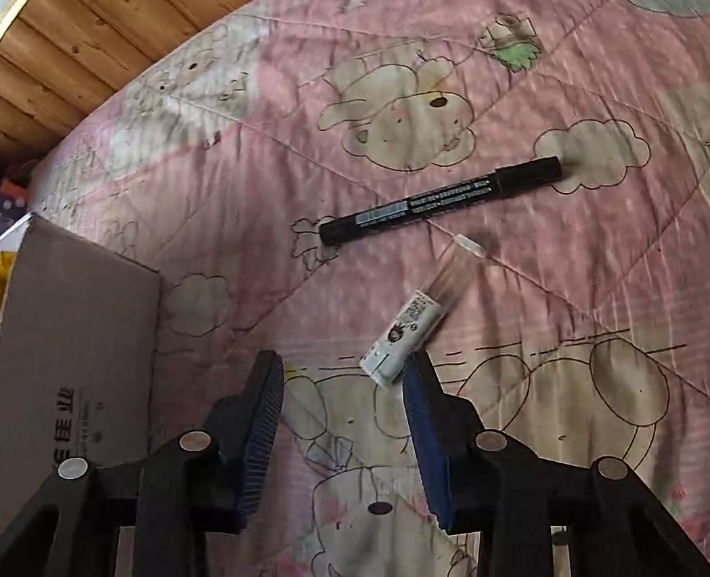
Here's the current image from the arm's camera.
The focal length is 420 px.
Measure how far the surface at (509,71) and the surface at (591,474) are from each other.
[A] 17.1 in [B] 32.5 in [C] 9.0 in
[C]
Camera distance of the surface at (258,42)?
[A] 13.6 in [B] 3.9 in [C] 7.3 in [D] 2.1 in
[A]
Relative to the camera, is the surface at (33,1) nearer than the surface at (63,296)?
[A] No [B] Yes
[A]
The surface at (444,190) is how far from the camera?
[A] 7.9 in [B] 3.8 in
[A]
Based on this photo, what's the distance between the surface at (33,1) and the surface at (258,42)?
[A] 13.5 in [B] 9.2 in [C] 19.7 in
[A]
